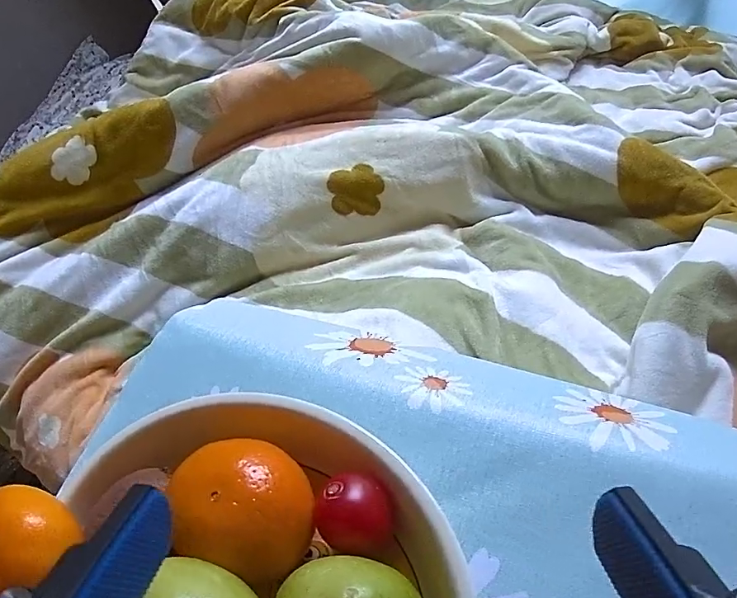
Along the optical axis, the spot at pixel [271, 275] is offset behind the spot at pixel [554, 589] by 410 millimeters.
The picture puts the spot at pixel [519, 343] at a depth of 398 millimeters.
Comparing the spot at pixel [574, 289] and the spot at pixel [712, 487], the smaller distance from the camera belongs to the spot at pixel [712, 487].
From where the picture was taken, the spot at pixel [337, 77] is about 657 millimeters away.
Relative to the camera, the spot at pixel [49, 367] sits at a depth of 557 millimeters.
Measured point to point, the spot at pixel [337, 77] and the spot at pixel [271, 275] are 302 millimeters apart.
